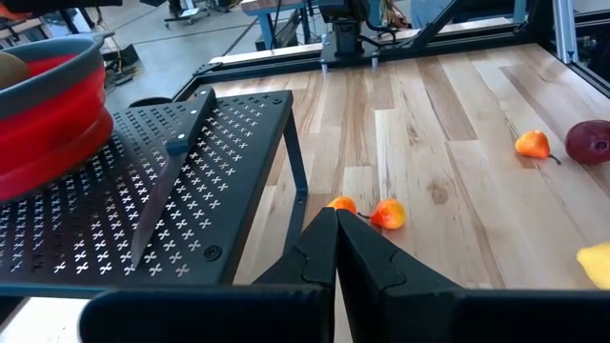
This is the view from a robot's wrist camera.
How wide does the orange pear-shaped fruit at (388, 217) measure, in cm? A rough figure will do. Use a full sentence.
From the image, the width of the orange pear-shaped fruit at (388, 217) is estimated at 3 cm.
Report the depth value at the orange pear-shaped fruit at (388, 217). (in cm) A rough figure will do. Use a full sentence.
The z-distance from the camera to the orange pear-shaped fruit at (388, 217) is 31 cm.
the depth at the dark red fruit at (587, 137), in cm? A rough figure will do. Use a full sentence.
The camera sees the dark red fruit at (587, 137) at a depth of 32 cm.
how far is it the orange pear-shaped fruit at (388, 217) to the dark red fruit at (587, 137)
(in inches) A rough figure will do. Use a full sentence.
Measured point to point, the orange pear-shaped fruit at (388, 217) and the dark red fruit at (587, 137) are 9 in apart.
